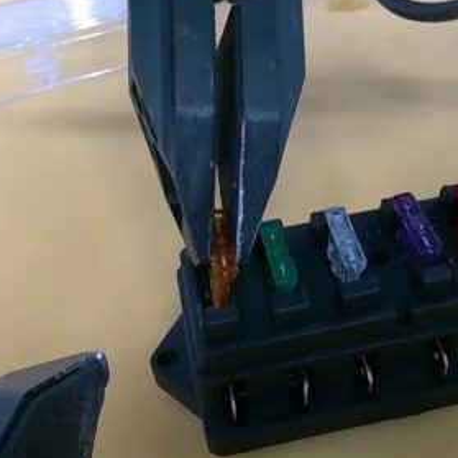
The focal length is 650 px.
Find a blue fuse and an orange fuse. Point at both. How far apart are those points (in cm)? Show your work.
Blue fuse: at (348, 260), depth ≈ 14.6 cm
Orange fuse: at (224, 256), depth ≈ 14.0 cm
Offset in the image plane ≈ 2.8 cm
Depth offset = 14.6 − 14.0 = 0.6 cm
Distance = √(offset in the image plane² + depth offset²) = √(2.8² + 0.6²) = 2.9 cm
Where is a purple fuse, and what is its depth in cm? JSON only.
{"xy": [417, 238], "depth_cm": 14.7}
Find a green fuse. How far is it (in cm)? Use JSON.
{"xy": [271, 232], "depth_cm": 15.0}
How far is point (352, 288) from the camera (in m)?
0.143
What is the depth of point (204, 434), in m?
0.158
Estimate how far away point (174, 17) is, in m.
0.126
